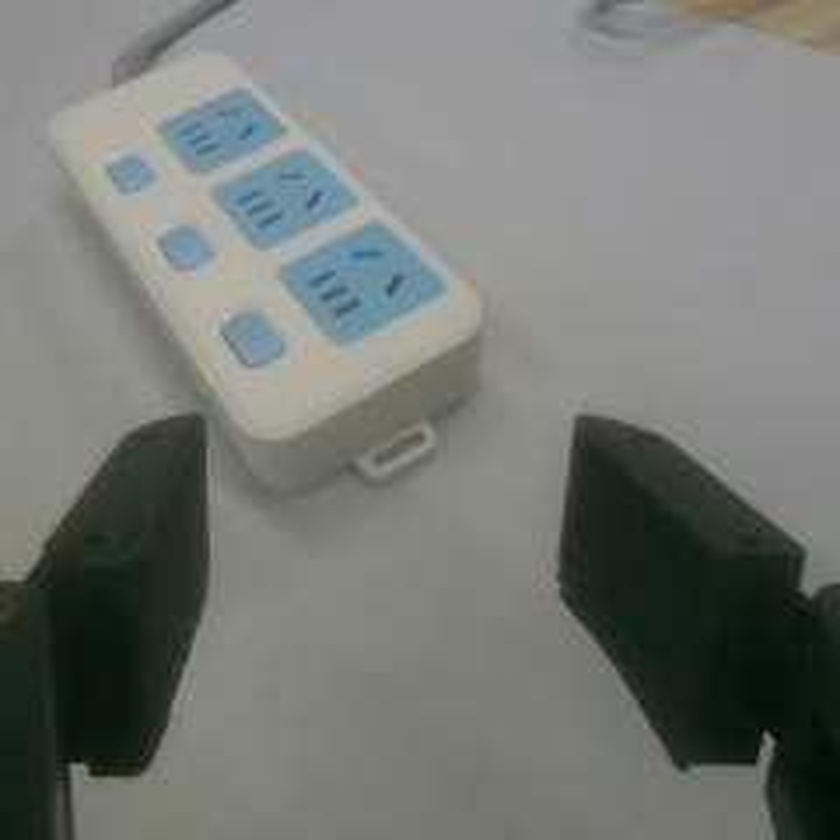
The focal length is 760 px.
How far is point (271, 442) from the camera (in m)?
0.181
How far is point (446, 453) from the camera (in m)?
0.205
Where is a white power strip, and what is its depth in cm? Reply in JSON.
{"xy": [320, 316], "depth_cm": 19.7}
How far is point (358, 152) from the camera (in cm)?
28.0
